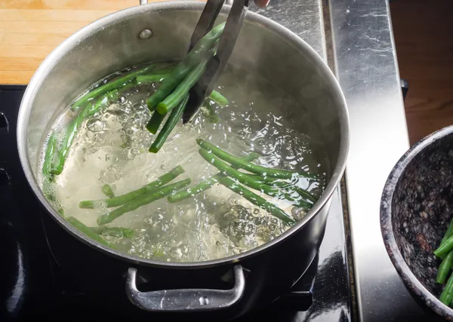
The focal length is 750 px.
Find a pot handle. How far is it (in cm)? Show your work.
Location: (185, 295)
Edge pixels: (127, 296), (242, 293)
Apparent size = sqrt((242 - 127)**2 + (296 - 293)**2) = 115 px
True size ~ 8.3 cm
Distance = focal length * true size / apparent size = 750 * 8.3 / 115 = 54.1 cm
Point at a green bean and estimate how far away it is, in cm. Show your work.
Location: (251, 180)
Edge pixels: (198, 151), (310, 206)
Apparent size = sqrt((310 - 198)**2 + (206 - 151)**2) = 125 px
True size ~ 11.1 cm
Distance = focal length * true size / apparent size = 750 * 11.1 / 125 = 66.6 cm
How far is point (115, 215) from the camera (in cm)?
64.7
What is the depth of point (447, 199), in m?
0.693
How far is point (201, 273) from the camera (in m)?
0.555
